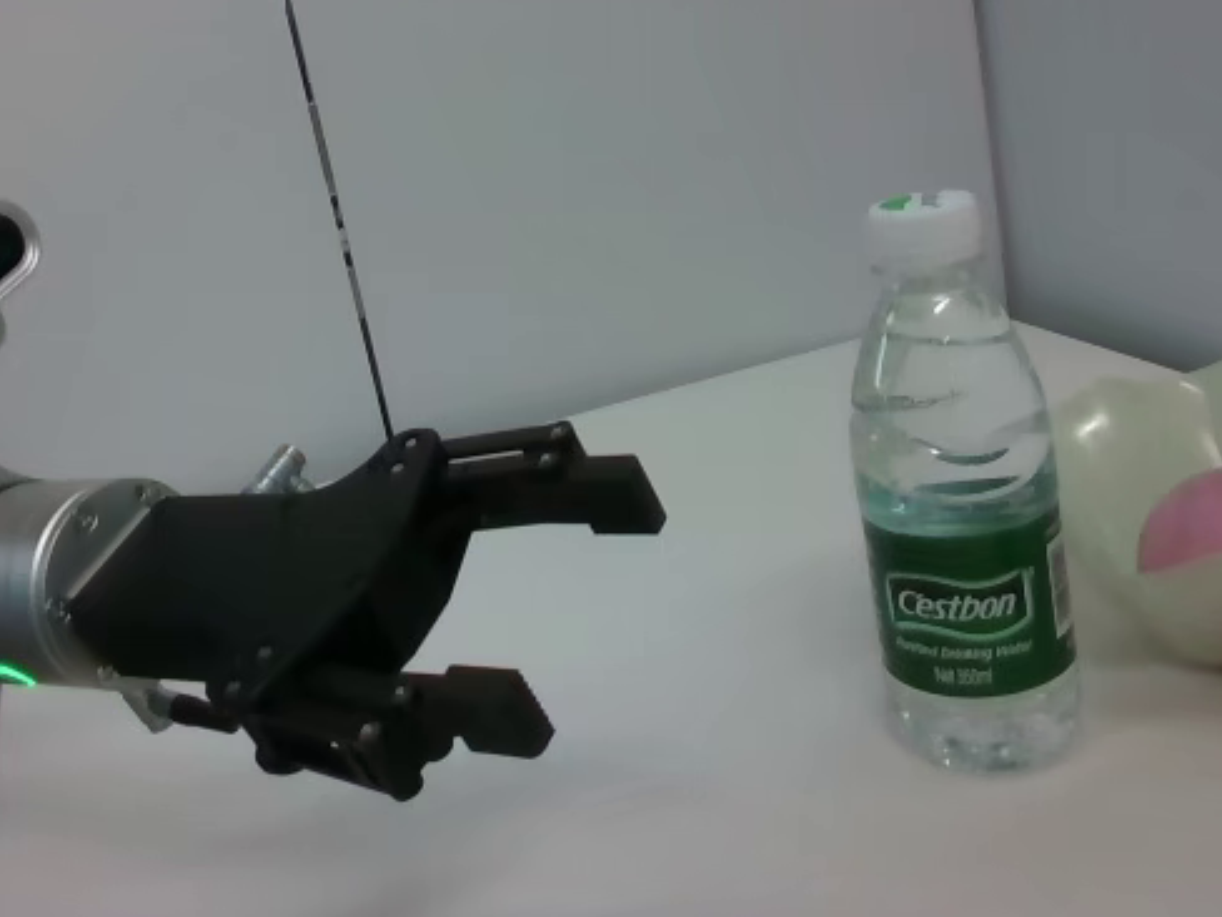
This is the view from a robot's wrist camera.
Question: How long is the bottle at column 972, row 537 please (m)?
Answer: 0.179

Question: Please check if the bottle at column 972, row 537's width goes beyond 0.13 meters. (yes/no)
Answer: No

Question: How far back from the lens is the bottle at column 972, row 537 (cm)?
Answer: 44.8

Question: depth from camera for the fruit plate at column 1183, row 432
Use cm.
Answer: 61.6

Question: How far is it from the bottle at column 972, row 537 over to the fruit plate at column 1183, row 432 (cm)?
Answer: 21.5

